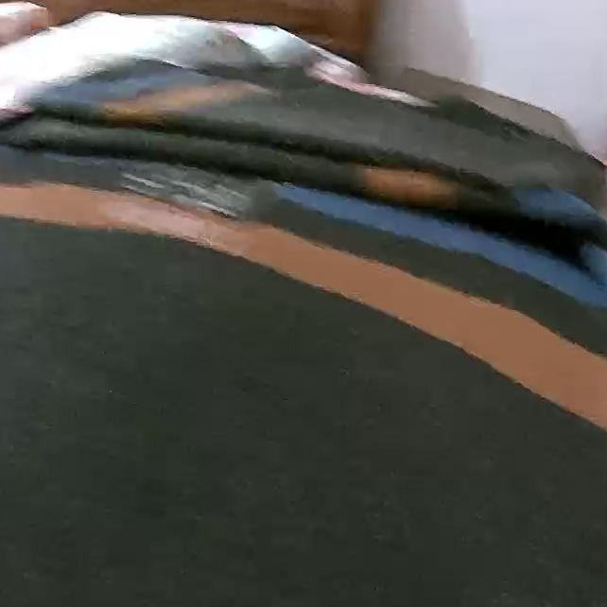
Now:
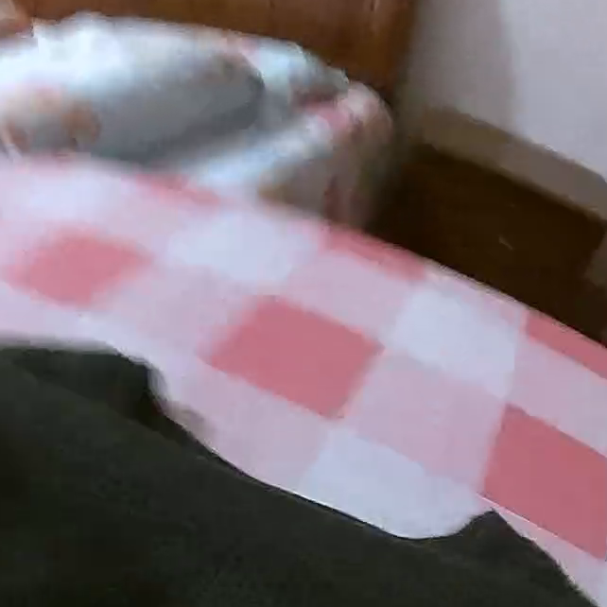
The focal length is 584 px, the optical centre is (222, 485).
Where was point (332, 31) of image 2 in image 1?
[306, 11]
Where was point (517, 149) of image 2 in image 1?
[487, 97]
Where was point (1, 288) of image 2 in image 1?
hidden
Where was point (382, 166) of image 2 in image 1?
hidden
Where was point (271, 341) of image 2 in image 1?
hidden
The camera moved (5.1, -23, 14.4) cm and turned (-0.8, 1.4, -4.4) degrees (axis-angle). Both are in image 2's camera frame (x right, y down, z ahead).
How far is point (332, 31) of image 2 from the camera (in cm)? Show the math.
Match in image 1: (306, 11)
Lens distortion: too large to triangulate
Estimated depth ≈ 110.8 cm
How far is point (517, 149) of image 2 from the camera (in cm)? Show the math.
Match in image 1: (487, 97)
Lens distortion: too large to triangulate
Estimated depth ≈ 109.3 cm
